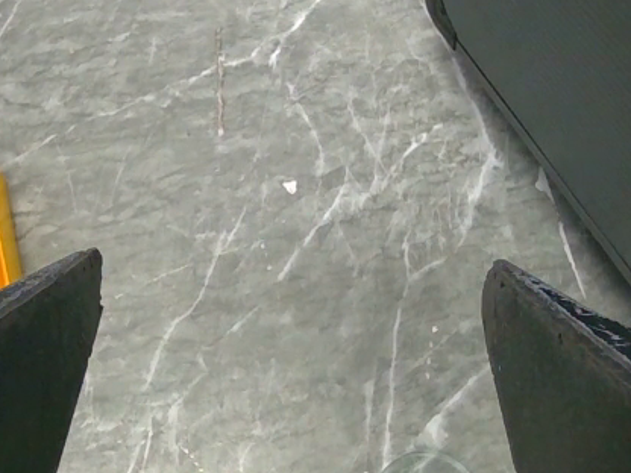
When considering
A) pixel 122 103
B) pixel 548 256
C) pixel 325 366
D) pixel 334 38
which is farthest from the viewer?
pixel 334 38

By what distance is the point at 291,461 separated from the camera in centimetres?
37.6

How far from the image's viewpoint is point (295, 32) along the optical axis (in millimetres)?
513

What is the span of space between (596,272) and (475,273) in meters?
0.081

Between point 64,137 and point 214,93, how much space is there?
0.112 meters

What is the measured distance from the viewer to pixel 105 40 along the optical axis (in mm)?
504

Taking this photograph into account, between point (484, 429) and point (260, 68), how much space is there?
29.9 cm

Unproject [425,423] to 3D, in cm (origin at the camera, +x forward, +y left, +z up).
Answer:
(38.7, -6.4, -10.8)

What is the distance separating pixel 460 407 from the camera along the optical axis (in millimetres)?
391

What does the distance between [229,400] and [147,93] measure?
23.6cm

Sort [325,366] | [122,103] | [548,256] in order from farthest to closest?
[122,103], [548,256], [325,366]

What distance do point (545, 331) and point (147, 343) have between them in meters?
0.328

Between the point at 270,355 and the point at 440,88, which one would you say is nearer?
the point at 270,355

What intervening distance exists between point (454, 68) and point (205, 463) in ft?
1.089

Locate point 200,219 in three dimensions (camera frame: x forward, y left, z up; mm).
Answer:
(440, 77, 12)

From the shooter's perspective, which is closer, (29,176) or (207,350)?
(207,350)

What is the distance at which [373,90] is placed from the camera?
490mm

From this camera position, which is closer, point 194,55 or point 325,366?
point 325,366

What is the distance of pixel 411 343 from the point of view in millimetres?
407

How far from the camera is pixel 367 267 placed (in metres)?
0.428

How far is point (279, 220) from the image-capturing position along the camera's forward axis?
0.441m

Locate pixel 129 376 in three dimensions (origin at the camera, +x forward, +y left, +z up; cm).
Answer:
(39.4, 11.0, -8.3)

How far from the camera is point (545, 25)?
1.031 feet
